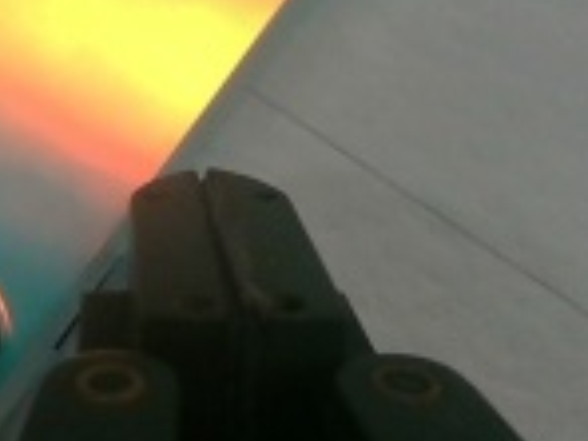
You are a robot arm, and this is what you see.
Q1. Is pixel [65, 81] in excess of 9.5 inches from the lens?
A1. nope

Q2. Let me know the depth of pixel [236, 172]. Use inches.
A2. About 4.8 inches from the camera.

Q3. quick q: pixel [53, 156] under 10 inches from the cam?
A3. yep

